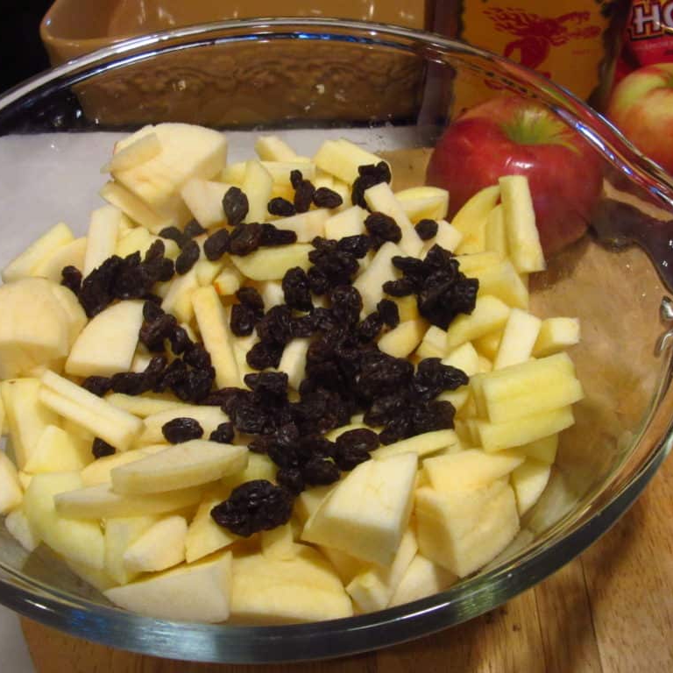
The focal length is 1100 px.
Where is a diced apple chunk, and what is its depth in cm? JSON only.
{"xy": [180, 466], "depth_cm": 36.4}
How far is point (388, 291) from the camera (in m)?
0.45
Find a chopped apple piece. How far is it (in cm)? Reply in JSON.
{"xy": [121, 501], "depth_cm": 37.2}
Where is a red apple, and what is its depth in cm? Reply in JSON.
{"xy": [526, 155], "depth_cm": 53.0}
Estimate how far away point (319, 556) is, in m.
0.39
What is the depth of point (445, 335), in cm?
44.8
